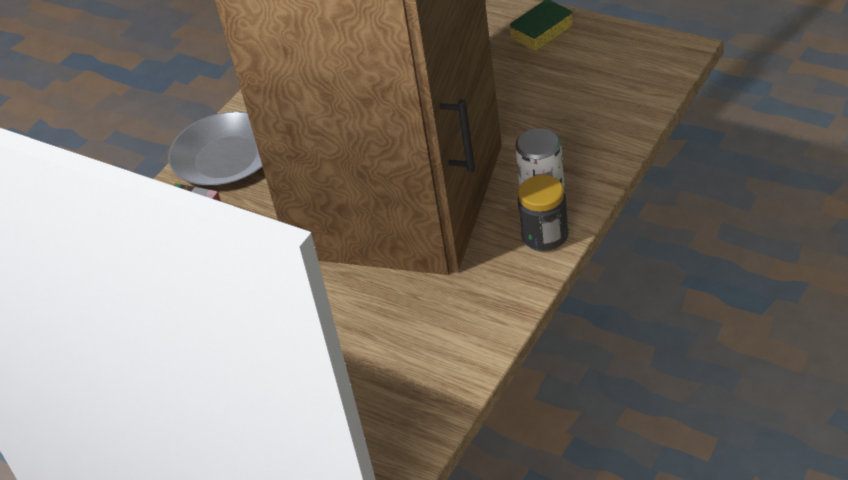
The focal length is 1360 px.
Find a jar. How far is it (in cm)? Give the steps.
Location: (543, 213)
Endpoints: (540, 175), (545, 250)
Apparent size = √((545 - 540)² + (250 - 175)²) = 75 px
Actual size ≈ 10.8 cm
Depth = focal length · actual size / apparent size = 1360 · 10.8 / 75 = 195.8 cm
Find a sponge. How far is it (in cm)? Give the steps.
Location: (541, 24)
Endpoints: (517, 40), (565, 8)
Apparent size = √((565 - 517)² + (40 - 8)²) = 58 px
Actual size ≈ 10.1 cm
Depth = focal length · actual size / apparent size = 1360 · 10.1 / 58 = 236.8 cm
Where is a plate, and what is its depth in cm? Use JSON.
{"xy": [215, 150], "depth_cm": 222.1}
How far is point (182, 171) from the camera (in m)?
2.172
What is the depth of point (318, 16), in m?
1.678
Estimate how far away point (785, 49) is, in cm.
355.4
